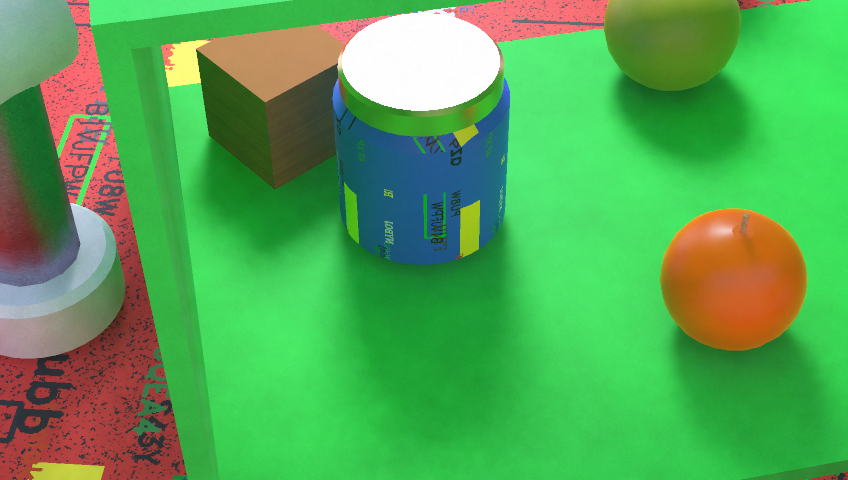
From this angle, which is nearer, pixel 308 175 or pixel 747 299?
pixel 747 299

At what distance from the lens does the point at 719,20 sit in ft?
2.368

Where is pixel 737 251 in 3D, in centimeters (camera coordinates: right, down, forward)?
(13.3, 0.5, 59.8)

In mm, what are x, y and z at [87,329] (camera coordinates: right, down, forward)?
(-153, 41, 642)

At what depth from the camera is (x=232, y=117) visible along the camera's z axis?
70.8 cm

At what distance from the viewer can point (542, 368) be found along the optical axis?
62.7 centimetres

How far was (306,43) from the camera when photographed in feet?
2.308

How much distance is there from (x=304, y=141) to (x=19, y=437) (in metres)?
0.201

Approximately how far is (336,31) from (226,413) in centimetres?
28.9

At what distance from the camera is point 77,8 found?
2.748 ft

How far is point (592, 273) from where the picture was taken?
66.8cm

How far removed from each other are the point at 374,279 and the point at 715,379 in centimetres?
16.4

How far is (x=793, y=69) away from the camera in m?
0.777

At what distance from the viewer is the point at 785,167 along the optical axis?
72.0 cm

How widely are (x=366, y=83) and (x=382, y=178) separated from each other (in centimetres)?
4.4

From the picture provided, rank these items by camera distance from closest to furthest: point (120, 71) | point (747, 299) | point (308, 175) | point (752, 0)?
point (120, 71)
point (747, 299)
point (308, 175)
point (752, 0)

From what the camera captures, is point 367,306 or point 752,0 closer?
point 367,306
